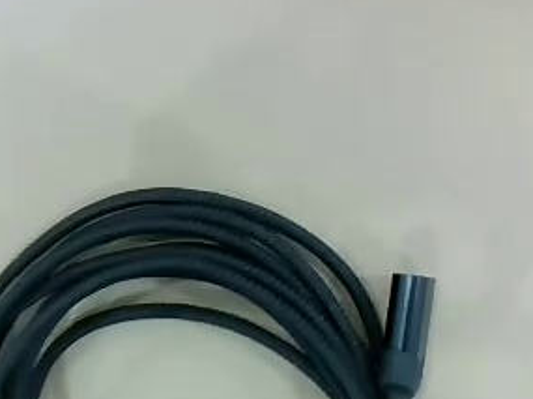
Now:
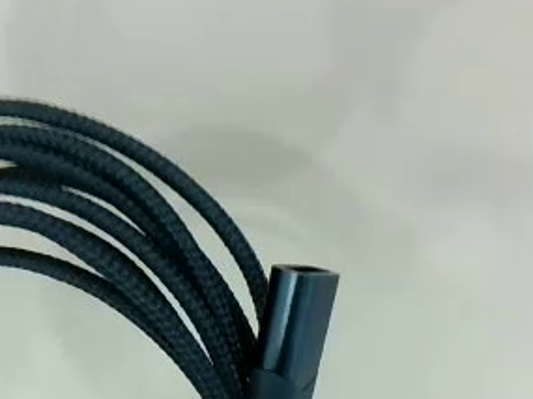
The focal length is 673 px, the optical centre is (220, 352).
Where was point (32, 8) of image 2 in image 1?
out of view
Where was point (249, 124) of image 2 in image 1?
out of view
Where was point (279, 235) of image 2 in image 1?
out of view
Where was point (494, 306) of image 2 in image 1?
out of view
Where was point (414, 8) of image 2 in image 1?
out of view
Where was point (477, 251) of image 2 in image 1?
out of view
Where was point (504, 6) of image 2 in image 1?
out of view
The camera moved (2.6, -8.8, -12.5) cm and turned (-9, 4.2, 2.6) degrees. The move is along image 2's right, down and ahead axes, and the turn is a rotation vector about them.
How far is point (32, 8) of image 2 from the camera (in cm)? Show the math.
Match in image 1: out of view, so can't triangulate
Depth: about 22.1 cm
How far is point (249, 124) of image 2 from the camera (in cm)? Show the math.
Match in image 1: out of view, so can't triangulate
Depth: about 24.6 cm
